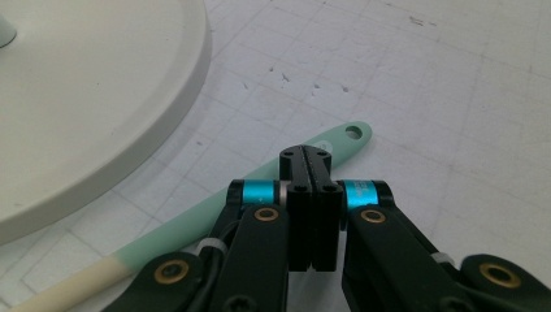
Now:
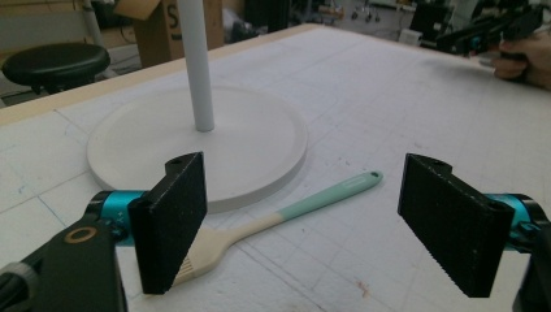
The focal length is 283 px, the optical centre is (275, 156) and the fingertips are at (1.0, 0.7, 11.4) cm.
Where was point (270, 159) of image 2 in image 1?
[122, 97]
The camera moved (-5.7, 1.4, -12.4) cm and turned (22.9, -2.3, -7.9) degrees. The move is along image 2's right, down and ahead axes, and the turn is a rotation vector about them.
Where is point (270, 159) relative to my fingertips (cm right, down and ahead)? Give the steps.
In image 1: (122, 97)
Lens distortion: small
With the camera's turn undone = (122, 97) rotated by (-22.9, 2.3, 7.9) degrees = (140, 192)
Shift in x = 140 - 270 = -130 px
Pixels from centre = 140 - 275 = -135 px
Depth = (focal length * move right - pixels from centre * move ahead) / shift = (283 * (-5.7) - (-135) * (-12.4)) / (-130) = (-1613.1 - 1674) / (-130) = -3287.1 / (-130) = 25.3 cm
Right of the camera = (x - centre x) * depth / focal length = (270 - 275) * 25.3 / 283 = -0.4 cm
Down from the camera = (y - centre y) * depth / focal length = (159 - 156) * 25.3 / 283 = 0.3 cm
Offset = (right, down, depth) - fingertips = (-0.4, 0.3, 25.3) - (1.0, 0.7, 11.4) = (-1.4, -0.4, 13.9) cm
Between the fingers? no
